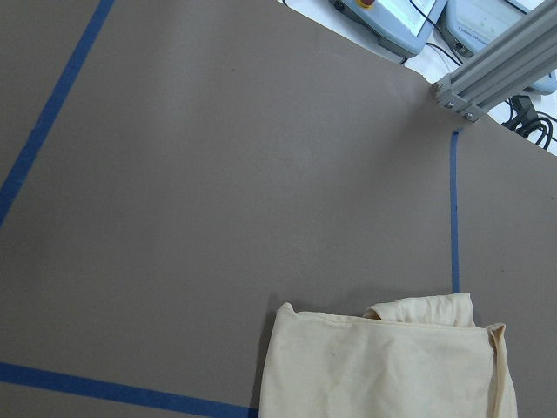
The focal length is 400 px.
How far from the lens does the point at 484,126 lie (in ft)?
1.748

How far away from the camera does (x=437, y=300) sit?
0.397 m

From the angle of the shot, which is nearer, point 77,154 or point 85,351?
point 85,351

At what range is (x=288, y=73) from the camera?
41.0cm

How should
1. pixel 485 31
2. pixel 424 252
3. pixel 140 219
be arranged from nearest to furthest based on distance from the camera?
1. pixel 140 219
2. pixel 424 252
3. pixel 485 31

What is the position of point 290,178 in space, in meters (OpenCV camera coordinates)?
(0.010, -0.030, 0.369)

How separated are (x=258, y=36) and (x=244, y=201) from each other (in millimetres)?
183

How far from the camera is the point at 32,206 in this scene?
0.269 m

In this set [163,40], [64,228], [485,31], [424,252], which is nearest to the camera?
[64,228]

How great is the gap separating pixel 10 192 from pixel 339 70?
33.5 cm

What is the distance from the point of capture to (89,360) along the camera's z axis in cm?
25.4

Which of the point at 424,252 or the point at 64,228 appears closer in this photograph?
the point at 64,228

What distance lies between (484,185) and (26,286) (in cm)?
47.9

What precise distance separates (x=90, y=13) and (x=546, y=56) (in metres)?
0.434

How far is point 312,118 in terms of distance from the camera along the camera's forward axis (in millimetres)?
404

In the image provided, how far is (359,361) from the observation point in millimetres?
333

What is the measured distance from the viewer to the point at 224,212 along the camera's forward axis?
32.9 centimetres

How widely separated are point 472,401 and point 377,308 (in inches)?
5.24

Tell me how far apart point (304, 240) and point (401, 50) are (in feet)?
1.493

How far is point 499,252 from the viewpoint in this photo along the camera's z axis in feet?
1.521

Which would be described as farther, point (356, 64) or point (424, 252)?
point (356, 64)

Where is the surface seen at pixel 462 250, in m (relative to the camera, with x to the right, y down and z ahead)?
(0.198, 0.042, 0.437)

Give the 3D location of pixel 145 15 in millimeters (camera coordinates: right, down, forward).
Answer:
(-118, -174, 358)
